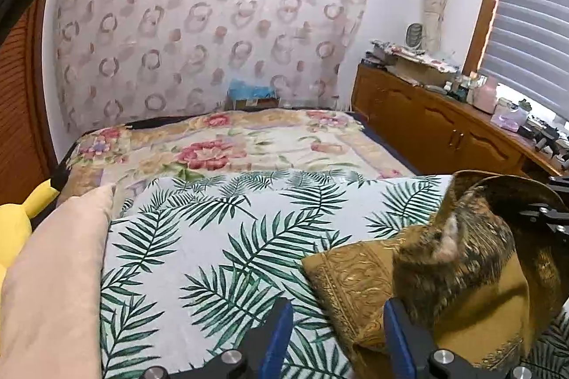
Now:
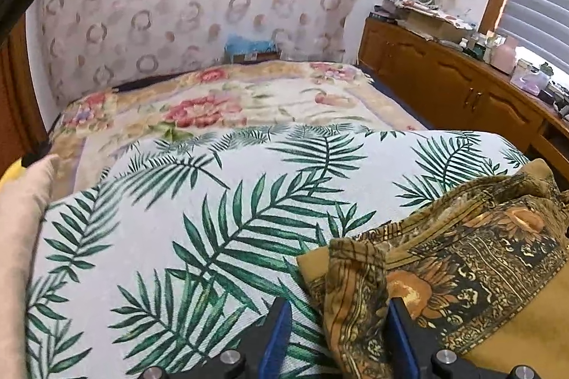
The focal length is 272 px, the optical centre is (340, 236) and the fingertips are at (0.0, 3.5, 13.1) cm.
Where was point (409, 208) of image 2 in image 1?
[375, 233]
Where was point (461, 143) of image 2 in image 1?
[422, 186]
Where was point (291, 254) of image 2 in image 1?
[298, 259]
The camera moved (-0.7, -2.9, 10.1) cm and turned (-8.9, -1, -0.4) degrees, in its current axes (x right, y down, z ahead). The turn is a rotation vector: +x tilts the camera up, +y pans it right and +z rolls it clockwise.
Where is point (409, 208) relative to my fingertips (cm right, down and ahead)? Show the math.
In image 1: (375, 233)
Lens distortion: too large to triangulate
Depth ~ 19.4 cm
Right of the camera ~ 5.1 cm
Down from the camera ~ -2.1 cm
Offset = (right, down, depth) - fingertips = (5.1, -2.1, 19.4) - (0.0, 3.5, 13.1) = (5.1, -5.6, 6.3) cm
Between the fingers? no
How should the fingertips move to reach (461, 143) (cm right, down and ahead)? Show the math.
In image 1: (422, 186)
Lens distortion: too large to triangulate
Depth ~ 28.3 cm
Right of the camera ~ 14.3 cm
Down from the camera ~ -10.8 cm
Offset = (right, down, depth) - fingertips = (14.3, -10.8, 28.3) - (0.0, 3.5, 13.1) = (14.3, -14.3, 15.2) cm
Between the fingers? no
